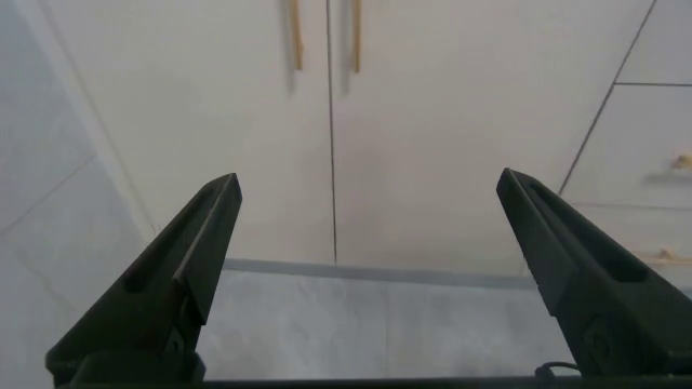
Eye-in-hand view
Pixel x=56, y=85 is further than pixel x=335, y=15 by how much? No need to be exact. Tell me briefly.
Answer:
Something like 94 millimeters.
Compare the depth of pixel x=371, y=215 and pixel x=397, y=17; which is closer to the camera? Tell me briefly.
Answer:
Pixel x=397, y=17.
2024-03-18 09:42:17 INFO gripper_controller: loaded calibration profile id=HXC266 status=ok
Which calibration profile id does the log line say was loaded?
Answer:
The log line says the calibration profile id is HXC266.
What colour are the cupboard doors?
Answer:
The cupboard doors are a pale off-white.
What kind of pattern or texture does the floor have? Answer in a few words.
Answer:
Large tiles with faint mottling
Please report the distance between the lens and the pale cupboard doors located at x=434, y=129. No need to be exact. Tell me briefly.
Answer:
540 millimeters, roughly.
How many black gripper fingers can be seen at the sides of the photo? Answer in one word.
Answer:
Two
